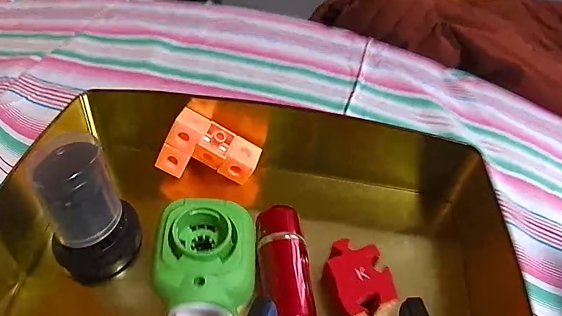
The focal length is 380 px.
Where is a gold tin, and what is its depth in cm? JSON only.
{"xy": [442, 171], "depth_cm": 25.1}
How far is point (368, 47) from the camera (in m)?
0.418
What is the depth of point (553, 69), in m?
0.416
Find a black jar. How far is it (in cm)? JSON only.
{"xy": [85, 218], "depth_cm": 15.7}
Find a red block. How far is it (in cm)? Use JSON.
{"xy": [358, 279], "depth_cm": 19.8}
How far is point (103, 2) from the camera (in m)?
0.409
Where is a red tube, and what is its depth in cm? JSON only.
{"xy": [287, 269], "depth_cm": 18.7}
